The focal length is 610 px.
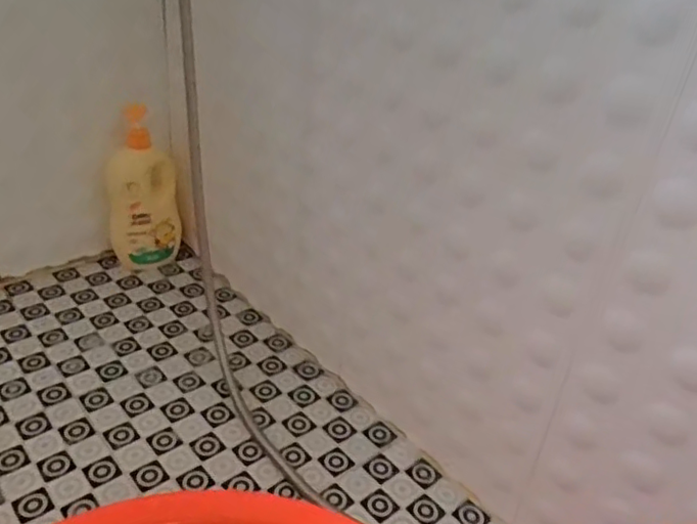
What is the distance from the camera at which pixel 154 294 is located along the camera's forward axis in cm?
102.3

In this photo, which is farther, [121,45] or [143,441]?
[121,45]

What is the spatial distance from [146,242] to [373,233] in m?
0.493

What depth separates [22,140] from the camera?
0.964m

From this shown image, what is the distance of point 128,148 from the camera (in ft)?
3.346

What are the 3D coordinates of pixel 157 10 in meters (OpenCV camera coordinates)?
(-0.284, -0.374, 0.916)

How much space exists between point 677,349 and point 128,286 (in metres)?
0.843

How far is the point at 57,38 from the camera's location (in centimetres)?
91.2

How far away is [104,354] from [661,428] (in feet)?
2.343

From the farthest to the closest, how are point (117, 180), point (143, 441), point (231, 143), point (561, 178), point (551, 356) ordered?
point (117, 180) > point (231, 143) > point (143, 441) > point (551, 356) > point (561, 178)

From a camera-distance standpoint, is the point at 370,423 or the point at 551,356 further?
the point at 370,423

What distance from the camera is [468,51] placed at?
559 millimetres

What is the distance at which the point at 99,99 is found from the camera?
968mm

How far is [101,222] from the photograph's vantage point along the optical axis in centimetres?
106.2

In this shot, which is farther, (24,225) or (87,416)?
(24,225)

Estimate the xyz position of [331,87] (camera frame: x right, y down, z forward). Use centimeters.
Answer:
(-2.0, -20.8, 73.3)

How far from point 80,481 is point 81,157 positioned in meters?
0.540

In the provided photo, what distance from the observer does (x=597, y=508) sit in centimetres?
59.8

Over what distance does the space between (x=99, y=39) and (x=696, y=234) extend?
85.0 cm

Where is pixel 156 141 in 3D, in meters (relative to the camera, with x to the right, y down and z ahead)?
(-0.319, -0.200, 1.022)

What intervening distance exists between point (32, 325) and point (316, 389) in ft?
1.437

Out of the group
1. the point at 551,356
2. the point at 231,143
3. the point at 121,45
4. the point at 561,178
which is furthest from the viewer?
the point at 121,45

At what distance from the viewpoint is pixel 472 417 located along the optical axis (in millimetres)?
690
